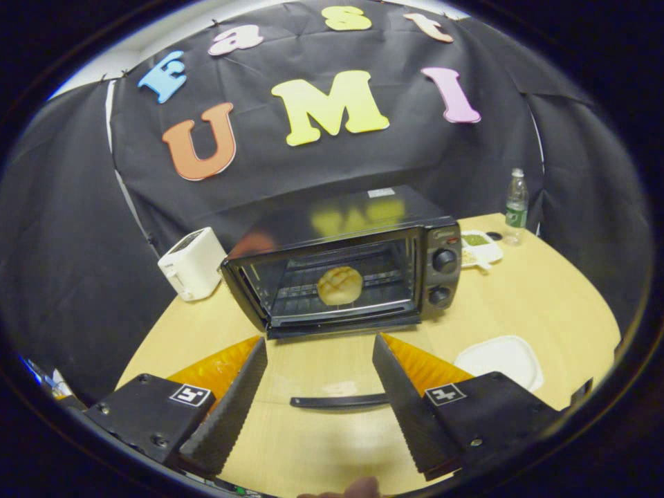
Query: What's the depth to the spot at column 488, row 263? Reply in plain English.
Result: The spot at column 488, row 263 sits 16.4 inches from the camera.
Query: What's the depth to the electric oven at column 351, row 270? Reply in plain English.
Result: The electric oven at column 351, row 270 sits 15.6 inches from the camera.
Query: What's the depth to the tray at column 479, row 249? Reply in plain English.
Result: The tray at column 479, row 249 sits 18.2 inches from the camera.
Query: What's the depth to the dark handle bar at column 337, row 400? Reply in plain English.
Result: The dark handle bar at column 337, row 400 sits 8.8 inches from the camera.
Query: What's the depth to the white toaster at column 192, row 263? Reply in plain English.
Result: The white toaster at column 192, row 263 sits 19.3 inches from the camera.
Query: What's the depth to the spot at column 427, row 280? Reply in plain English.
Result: The spot at column 427, row 280 sits 12.1 inches from the camera.
